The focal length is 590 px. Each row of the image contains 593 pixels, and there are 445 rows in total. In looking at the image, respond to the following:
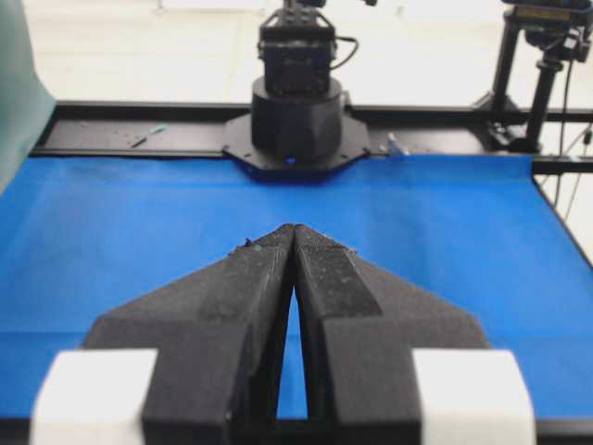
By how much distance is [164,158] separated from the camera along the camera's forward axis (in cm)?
81.2

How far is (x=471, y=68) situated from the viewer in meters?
2.525

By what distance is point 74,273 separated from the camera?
0.616m

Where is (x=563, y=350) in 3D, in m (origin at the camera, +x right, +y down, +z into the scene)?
(0.250, 0.120, 0.532)

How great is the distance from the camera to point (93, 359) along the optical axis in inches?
3.57

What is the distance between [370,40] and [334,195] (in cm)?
226.1

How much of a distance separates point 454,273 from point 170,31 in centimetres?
262.2

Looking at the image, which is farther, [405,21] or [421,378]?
[405,21]

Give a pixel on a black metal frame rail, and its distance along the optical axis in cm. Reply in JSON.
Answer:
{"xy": [112, 130], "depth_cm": 90.3}

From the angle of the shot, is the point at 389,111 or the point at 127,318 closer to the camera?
the point at 127,318

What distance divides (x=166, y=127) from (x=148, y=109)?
0.177 ft

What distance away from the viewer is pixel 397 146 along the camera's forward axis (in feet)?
2.646

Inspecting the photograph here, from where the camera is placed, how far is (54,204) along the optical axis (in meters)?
0.722

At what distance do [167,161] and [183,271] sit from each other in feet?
2.339

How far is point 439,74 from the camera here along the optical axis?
2.452 m

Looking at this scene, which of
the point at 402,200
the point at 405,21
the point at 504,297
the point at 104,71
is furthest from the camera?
the point at 405,21

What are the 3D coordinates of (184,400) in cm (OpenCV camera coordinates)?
(-1.5, 2.7, 8.8)

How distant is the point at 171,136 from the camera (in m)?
0.888
